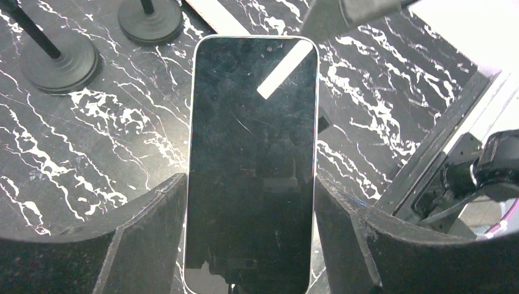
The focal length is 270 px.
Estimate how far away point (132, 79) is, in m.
0.436
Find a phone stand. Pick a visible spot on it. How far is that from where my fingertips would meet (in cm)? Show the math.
Where the fingertips would meet: pixel (250, 181), depth ≈ 14.9 cm
Phone stand: pixel (150, 19), depth ≈ 45.1 cm
Forward = object depth − fingertip depth = 45.1 − 14.9 = 30.2 cm
Right of the fingertips ≈ -17.6 cm
Down from the fingertips ≈ -24.0 cm
Distance = √(forward² + right² + down²) = √(30.2² + (-17.6)² + (-24.0)²) = 42.4 cm
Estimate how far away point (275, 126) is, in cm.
14.5
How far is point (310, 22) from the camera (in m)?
0.187
